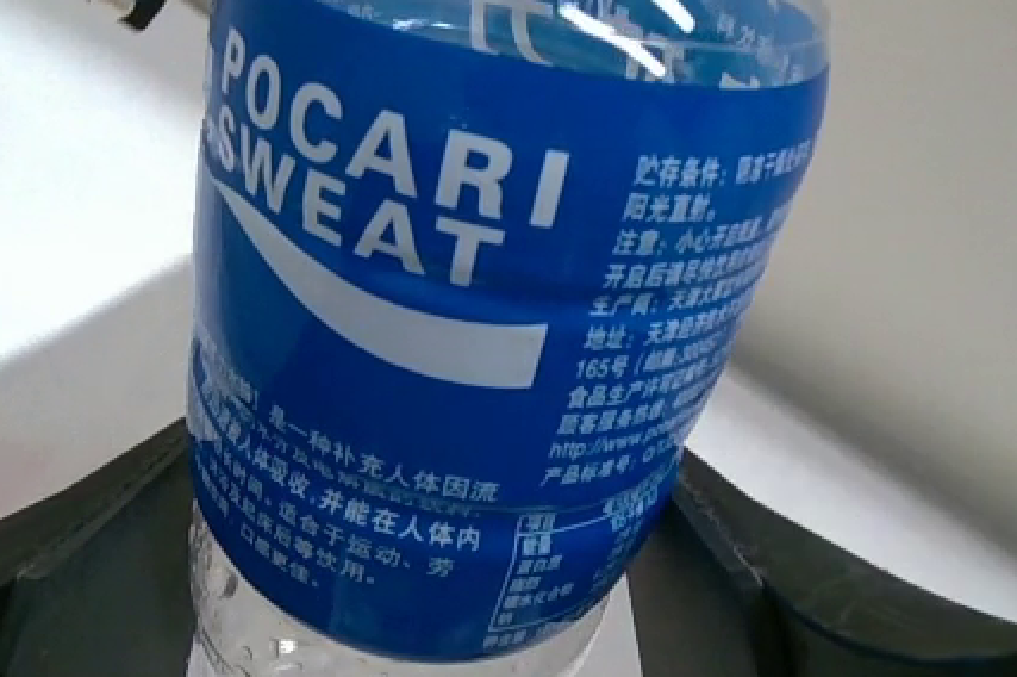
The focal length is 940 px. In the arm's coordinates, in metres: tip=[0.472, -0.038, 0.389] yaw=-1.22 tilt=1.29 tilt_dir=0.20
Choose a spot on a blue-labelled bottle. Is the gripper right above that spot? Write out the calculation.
Blue-labelled bottle: pixel (520, 72)
Going straight down, the gripper lands at: (103, 612)
Error right in the picture ≈ -0.029 m, after correcting for the viewing angle (in raw pixels, the point is right of the landing spot)
Error up in the picture ≈ 0.007 m
Picture right, in the arm's axes = (cos(yaw), sin(yaw)) = (cos(-1.22), sin(-1.22)) = (0.344, -0.939)
Picture up, in the arm's axes = (-sin(yaw), cos(yaw)) = (0.939, 0.344)
Move = error right * picture right + error up * picture up = -0.029 * (0.344, -0.939) + 0.007 * (0.939, 0.344) = (-0.003, 0.030) m
Goal = tip + move = (0.472, -0.038) + (-0.003, 0.030) = (0.469, -0.008) m
Distance to move = sqrt((-0.003)^2 + 0.030^2) = 0.030 m
Lined up (within 0.02 m)? 0.030 >= 0.02, so no
